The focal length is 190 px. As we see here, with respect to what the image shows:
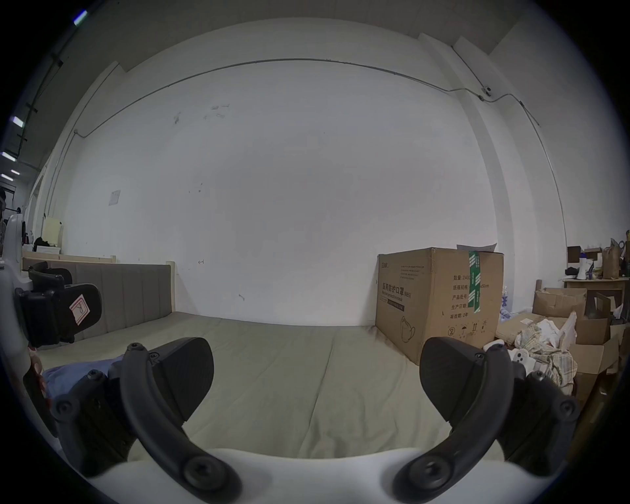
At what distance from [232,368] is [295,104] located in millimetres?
1914

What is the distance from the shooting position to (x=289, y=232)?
1.238 meters

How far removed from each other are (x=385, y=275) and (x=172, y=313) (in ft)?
5.014

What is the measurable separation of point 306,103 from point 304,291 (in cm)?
158.7

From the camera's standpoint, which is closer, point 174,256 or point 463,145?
point 174,256

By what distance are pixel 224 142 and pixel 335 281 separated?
1415mm

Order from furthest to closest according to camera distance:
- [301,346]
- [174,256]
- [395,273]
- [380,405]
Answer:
1. [174,256]
2. [395,273]
3. [301,346]
4. [380,405]

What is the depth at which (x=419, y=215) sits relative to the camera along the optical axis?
4.261 ft

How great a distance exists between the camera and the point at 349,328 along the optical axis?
1.143 m

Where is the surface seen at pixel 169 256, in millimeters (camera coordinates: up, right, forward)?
(-35, -1145, 1178)

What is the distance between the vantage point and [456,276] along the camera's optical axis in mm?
632

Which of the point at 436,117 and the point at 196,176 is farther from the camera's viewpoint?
the point at 436,117

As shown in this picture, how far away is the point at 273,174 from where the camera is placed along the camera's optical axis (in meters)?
1.260

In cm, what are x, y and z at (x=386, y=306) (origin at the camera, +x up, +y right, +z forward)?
(-32.8, 43.3, 104.8)

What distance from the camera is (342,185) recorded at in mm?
1279

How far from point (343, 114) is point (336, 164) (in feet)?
1.829

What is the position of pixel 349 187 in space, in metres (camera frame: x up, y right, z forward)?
(0.471, 0.248, 1.281)

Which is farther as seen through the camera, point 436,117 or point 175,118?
point 436,117

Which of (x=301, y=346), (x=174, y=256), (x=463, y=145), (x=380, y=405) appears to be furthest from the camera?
(x=463, y=145)

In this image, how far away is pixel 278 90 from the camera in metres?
1.323

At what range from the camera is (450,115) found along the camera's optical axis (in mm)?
1428

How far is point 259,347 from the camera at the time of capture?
783 millimetres

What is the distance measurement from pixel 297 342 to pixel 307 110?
68.73 inches
